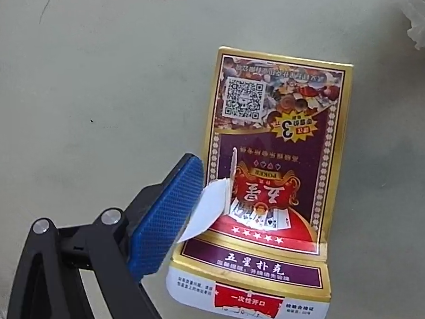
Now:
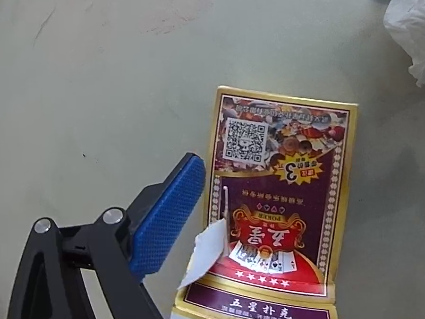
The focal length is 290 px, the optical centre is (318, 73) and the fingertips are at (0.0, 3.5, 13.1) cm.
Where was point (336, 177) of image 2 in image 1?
[331, 135]
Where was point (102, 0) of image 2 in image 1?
out of view
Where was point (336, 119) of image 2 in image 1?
[332, 78]
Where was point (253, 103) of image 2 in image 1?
[252, 62]
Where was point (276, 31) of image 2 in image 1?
out of view
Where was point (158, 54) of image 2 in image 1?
[164, 20]
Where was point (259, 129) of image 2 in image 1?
[258, 88]
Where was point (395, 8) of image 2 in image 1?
out of view
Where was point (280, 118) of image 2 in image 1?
[278, 77]
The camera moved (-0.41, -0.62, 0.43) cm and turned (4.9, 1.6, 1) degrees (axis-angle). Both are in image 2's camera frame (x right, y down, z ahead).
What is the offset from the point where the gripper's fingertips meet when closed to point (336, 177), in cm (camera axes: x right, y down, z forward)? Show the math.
In image 1: (331, 135)
Lens distortion: too large to triangulate
Depth by eye ≈ 10.9 cm
Right of the camera ≈ 0.7 cm
Down from the camera ≈ 4.1 cm
Offset = (right, down, depth) - fingertips = (0.7, 4.1, 10.9) - (0.0, 3.5, 13.1) = (0.7, 0.6, -2.2) cm
Between the fingers? yes
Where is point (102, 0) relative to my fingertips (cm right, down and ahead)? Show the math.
In image 1: out of view, so can't triangulate
Depth by eye ≈ 14.7 cm
Right of the camera ≈ -14.2 cm
Down from the camera ≈ -4.8 cm
Offset = (right, down, depth) - fingertips = (-14.2, -4.8, 14.7) - (0.0, 3.5, 13.1) = (-14.2, -8.3, 1.6) cm
Between the fingers? no
